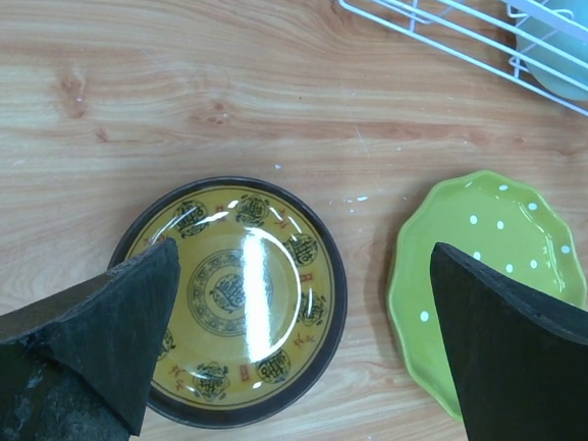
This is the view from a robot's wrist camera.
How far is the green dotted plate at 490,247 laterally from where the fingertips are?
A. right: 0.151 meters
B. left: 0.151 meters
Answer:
A
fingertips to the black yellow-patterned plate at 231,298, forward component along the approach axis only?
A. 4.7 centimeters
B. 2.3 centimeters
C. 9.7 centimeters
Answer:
A
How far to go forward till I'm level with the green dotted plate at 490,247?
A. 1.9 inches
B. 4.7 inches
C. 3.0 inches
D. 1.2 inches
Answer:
B
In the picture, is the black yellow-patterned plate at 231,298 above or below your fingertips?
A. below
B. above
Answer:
A
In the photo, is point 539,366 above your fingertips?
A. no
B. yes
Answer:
A
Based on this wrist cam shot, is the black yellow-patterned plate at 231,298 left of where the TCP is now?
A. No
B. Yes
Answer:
B
